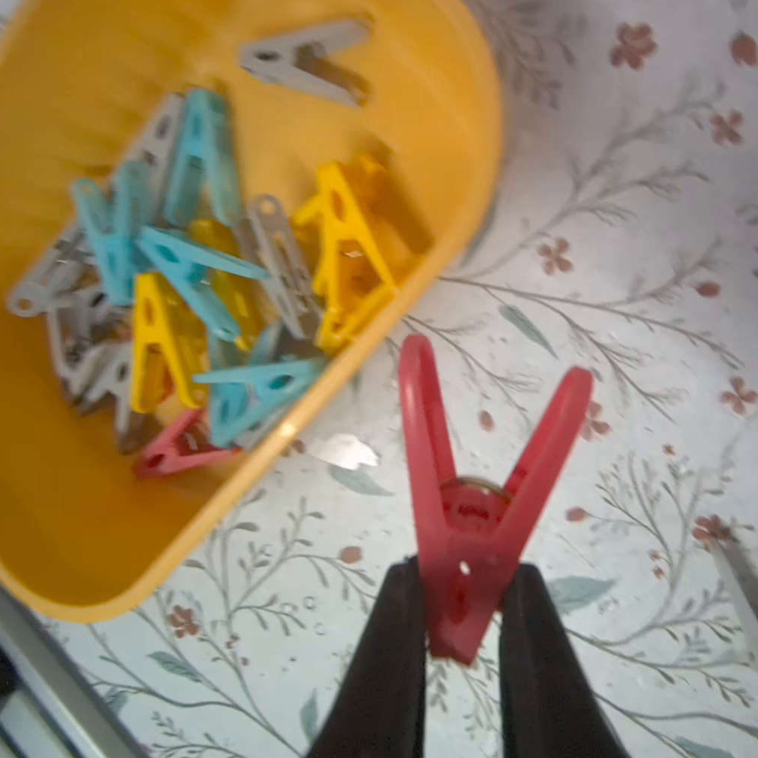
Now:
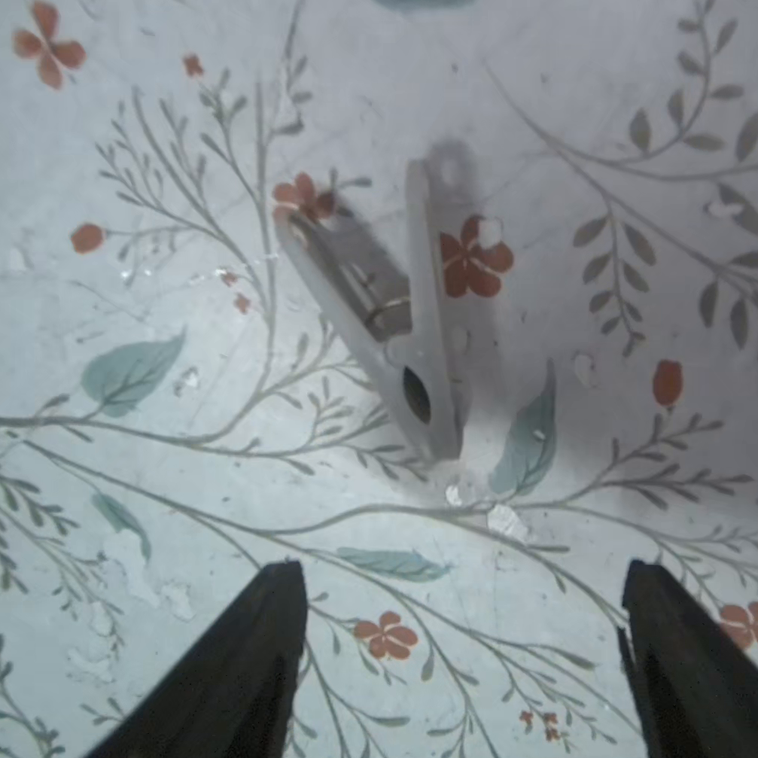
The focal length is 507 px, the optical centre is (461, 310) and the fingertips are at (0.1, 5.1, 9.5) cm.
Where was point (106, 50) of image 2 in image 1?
[622, 431]
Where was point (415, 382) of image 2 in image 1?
out of view
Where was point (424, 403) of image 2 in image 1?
out of view
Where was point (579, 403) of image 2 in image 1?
out of view
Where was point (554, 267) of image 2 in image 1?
out of view
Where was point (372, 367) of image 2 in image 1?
[753, 638]
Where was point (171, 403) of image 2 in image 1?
[593, 617]
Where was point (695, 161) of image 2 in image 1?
out of view
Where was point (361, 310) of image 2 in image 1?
[751, 602]
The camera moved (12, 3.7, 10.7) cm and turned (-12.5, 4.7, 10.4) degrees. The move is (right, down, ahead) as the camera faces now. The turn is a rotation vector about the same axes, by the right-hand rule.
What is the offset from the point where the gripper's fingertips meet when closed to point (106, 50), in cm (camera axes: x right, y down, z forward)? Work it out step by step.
In image 1: (622, 431)
Lens distortion: small
Without the rotation = (622, 431) rotated by (12.5, -4.7, -10.4) degrees = (583, 292)
Disparity in x = 583 - 106 = 477 px
Pixels from centre = 583 - 461 = 122 px
Depth = (focal length * move right - pixels from centre * move ahead) / disparity = (507 * 12 - 122 * 10.7) / 477 = (6084 - 1305.4) / 477 = 4778.6 / 477 = 10.0 cm
Right of the camera: about -7.0 cm
Down from the camera: about -4.8 cm
From the fingertips = (right, down, depth) - fingertips = (-7.0, -4.8, 10.0) - (0.1, 5.1, 9.5) = (-7.1, -9.9, 0.5) cm
Between the fingers? no
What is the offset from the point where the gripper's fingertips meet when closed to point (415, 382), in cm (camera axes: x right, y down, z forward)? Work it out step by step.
In image 1: out of view, so can't triangulate
Estimated depth: about 10.1 cm
Right of the camera = (x - centre x) * depth / focal length = (415 - 461) * 10.1 / 507 = -0.9 cm
Down from the camera = (y - centre y) * depth / focal length = (382 - 310) * 10.1 / 507 = 1.4 cm
From the fingertips = (right, down, depth) - fingertips = (-0.9, 1.4, 10.1) - (0.1, 5.1, 9.5) = (-1.0, -3.7, 0.6) cm
Between the fingers? no
